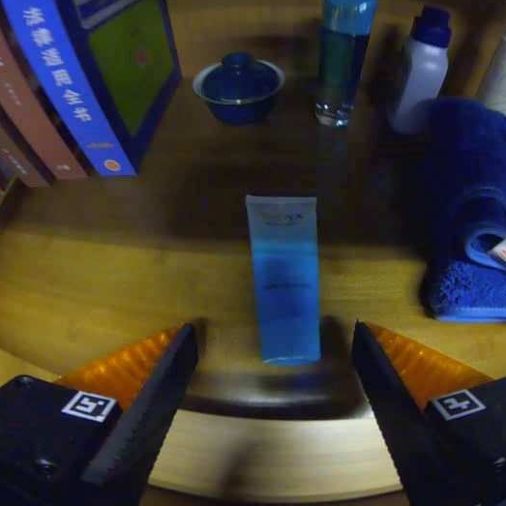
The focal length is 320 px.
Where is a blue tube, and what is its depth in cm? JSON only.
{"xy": [281, 214], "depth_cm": 21.5}
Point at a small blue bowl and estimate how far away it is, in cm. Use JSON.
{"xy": [237, 86], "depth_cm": 23.2}
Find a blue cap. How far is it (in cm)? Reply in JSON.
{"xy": [349, 6], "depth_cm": 16.2}
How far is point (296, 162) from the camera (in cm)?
25.3
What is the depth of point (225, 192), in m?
0.235
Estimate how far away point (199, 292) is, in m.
0.187
